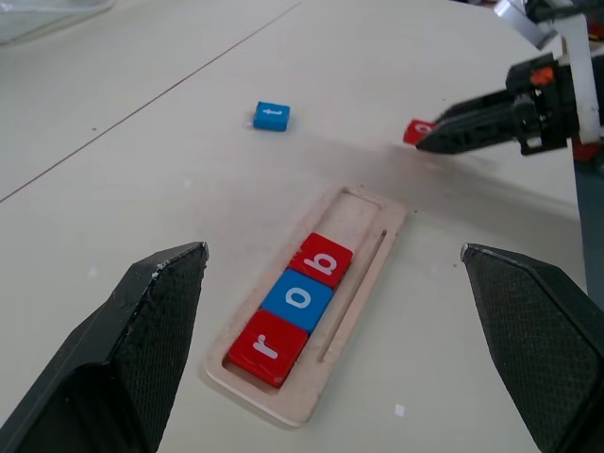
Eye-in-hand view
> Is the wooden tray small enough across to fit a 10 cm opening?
Yes
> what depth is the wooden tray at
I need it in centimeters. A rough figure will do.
26 cm
